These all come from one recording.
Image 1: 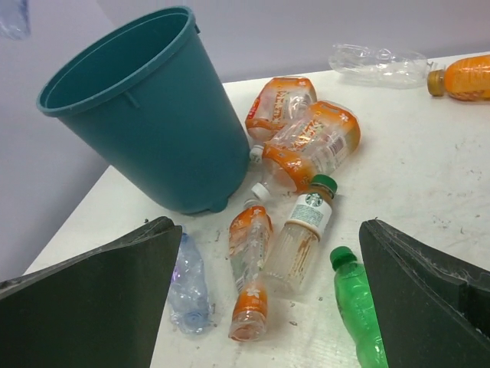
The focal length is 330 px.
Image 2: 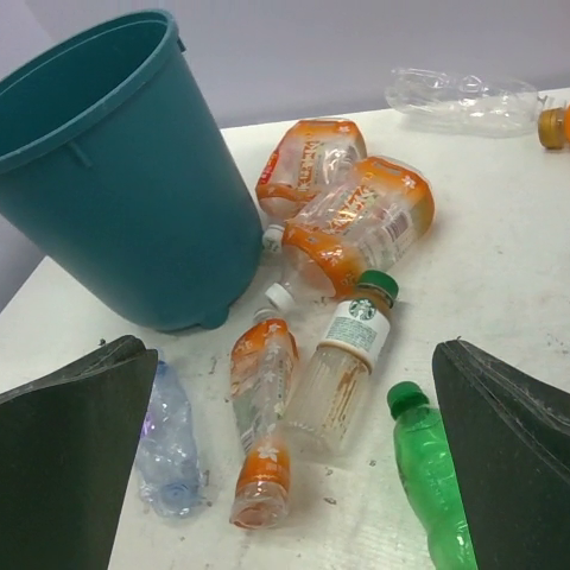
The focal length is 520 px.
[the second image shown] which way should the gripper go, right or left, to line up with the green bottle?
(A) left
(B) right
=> B
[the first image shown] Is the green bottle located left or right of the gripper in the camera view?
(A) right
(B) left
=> A
